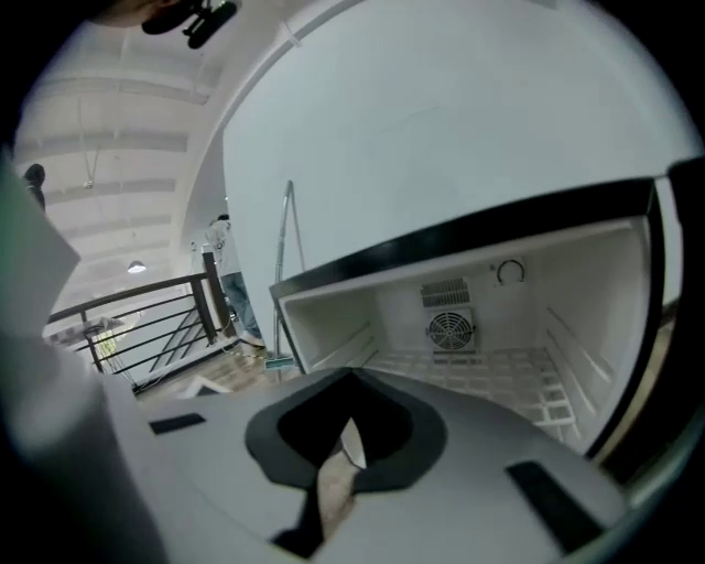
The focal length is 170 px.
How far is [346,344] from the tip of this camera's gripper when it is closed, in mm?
222

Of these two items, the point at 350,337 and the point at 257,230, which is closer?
the point at 350,337

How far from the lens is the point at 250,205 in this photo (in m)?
0.855

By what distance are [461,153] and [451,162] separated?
3.7cm

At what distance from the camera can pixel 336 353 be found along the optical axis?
291 mm

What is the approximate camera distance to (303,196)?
61.6 centimetres

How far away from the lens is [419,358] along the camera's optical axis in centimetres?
32.0

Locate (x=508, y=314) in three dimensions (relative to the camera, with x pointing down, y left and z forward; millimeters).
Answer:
(54, -257, 216)

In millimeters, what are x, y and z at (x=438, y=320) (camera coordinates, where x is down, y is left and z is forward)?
(72, -162, 294)

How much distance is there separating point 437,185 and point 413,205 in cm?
8.5

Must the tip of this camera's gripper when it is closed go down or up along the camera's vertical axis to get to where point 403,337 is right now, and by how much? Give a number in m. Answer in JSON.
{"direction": "down", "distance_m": 0.071}

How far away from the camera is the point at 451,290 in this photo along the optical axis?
0.889 ft

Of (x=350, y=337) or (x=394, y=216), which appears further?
(x=394, y=216)

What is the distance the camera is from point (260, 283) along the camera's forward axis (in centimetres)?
97.0

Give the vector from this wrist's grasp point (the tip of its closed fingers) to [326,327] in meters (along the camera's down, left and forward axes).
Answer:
(0.027, 0.041, 0.178)

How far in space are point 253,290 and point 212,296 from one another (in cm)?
171.3

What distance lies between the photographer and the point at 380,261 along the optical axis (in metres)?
0.115

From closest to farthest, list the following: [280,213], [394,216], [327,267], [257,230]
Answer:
[327,267] → [394,216] → [280,213] → [257,230]

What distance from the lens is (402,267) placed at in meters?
0.107

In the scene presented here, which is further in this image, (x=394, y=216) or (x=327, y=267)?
(x=394, y=216)

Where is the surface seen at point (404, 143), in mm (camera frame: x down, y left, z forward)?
(-399, -146, 388)

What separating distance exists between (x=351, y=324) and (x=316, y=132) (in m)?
0.703

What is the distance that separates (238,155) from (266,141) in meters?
0.408

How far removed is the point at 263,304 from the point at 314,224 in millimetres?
699

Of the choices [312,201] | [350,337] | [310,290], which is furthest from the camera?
[312,201]

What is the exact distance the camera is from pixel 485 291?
0.235m

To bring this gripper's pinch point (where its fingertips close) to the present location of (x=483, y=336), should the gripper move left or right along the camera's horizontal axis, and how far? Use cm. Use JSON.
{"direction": "right", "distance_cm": 24.0}
